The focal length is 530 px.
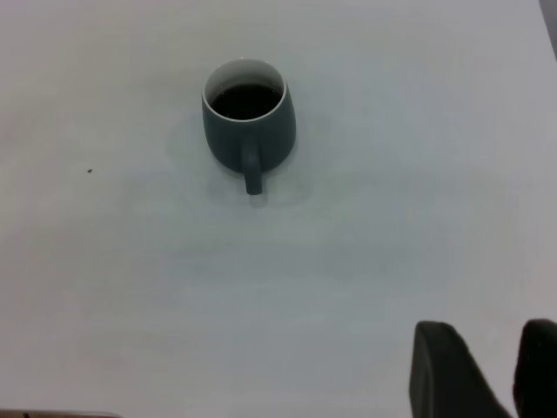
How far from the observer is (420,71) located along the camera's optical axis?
2.014ft

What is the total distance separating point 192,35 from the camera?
65.2cm

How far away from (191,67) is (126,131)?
0.113 meters

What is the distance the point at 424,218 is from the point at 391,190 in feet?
0.142

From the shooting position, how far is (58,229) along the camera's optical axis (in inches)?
20.71

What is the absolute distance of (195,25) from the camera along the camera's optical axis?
660mm

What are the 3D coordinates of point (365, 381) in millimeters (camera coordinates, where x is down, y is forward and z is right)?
(142, 448, 78)

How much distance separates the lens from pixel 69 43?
649 mm

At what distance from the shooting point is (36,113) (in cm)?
59.7

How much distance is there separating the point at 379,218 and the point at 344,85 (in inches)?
6.85

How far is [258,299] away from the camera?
1.595ft

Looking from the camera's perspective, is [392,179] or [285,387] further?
[392,179]

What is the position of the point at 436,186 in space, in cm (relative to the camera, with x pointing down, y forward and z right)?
(-2.7, 54.0, 16.5)

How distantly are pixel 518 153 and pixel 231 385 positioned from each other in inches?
14.68

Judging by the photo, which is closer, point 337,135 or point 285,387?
point 285,387

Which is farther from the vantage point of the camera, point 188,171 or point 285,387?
point 188,171

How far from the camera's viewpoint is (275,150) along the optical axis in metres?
0.528
